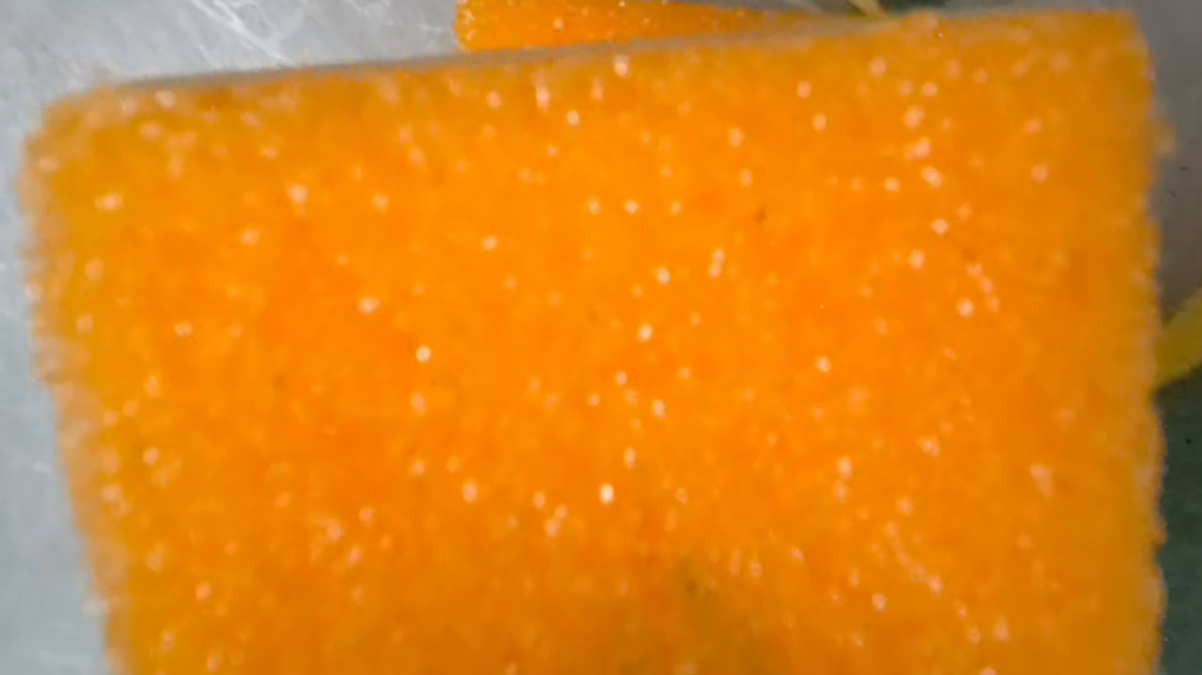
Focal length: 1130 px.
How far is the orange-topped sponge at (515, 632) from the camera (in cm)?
6.9
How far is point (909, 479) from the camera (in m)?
0.068
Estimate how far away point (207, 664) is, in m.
0.067
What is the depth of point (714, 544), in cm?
6.8
